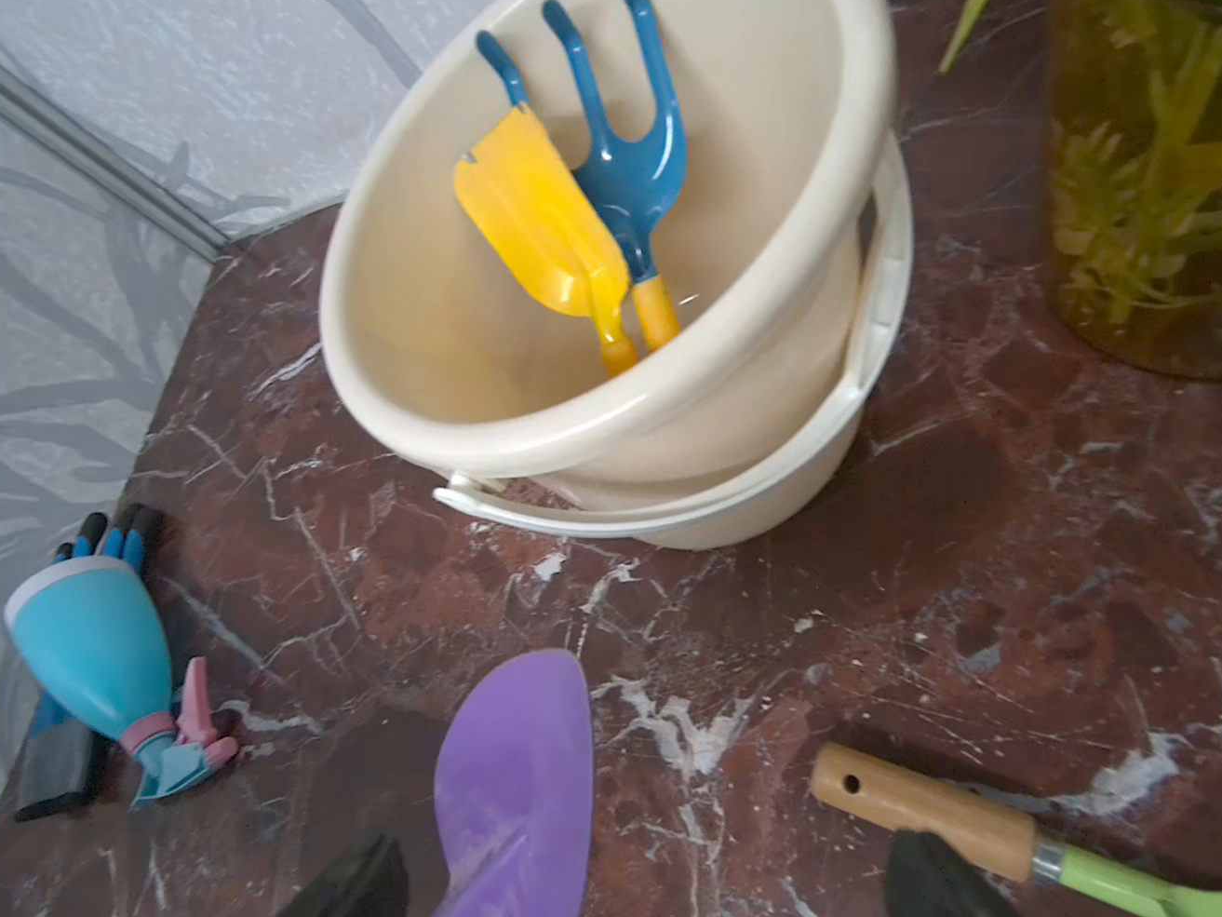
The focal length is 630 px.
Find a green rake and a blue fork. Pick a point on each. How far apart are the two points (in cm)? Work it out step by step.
Green rake: pixel (1121, 883), depth ~ 21.8 cm
Blue fork: pixel (628, 159), depth ~ 28.2 cm
Difference across the image ~ 31.8 cm
Depth difference = 28.2 - 21.8 = 6.4 cm
Total distance = sqrt(difference across the image**2 + depth difference**2) = sqrt(31.8**2 + 6.4**2) = 32.4 cm
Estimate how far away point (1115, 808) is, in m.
0.24
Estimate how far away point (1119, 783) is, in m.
0.24
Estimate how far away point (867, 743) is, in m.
0.28
